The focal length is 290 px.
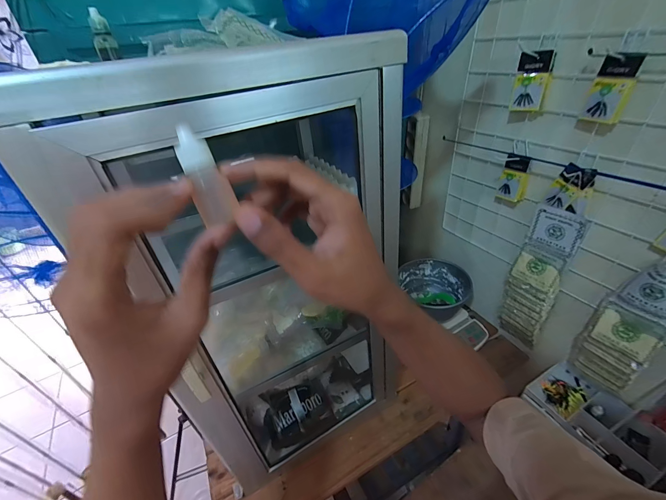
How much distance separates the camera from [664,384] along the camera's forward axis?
0.52 metres

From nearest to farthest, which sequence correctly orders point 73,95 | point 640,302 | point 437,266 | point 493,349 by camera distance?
point 73,95, point 640,302, point 493,349, point 437,266

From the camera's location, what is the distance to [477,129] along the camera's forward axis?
678mm

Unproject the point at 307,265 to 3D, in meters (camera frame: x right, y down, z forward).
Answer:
(-0.016, 0.010, 0.182)

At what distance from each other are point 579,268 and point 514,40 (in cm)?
46.2

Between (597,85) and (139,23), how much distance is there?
72.3 cm

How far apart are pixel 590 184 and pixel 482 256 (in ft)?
1.00

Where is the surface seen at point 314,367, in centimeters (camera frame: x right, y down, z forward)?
(-4.1, 26.4, 66.2)

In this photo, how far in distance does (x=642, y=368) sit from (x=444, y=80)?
69.8 centimetres

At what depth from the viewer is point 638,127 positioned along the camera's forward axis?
1.491 ft

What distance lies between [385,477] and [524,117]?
1087 mm

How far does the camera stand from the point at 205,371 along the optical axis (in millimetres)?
366

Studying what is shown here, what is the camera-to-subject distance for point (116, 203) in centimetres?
14.9

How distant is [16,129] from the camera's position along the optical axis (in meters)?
0.20

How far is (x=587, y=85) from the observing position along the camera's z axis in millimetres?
476

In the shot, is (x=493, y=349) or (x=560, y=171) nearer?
(x=560, y=171)

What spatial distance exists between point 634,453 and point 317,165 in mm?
835

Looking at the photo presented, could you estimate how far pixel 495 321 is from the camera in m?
0.84

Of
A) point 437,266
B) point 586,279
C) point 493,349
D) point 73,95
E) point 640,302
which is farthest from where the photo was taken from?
point 437,266

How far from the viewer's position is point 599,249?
1.825 feet

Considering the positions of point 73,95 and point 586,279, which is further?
point 586,279

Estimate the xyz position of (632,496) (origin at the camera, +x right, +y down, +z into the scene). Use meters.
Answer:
(0.215, 0.177, 0.212)

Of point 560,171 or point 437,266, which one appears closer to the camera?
point 560,171
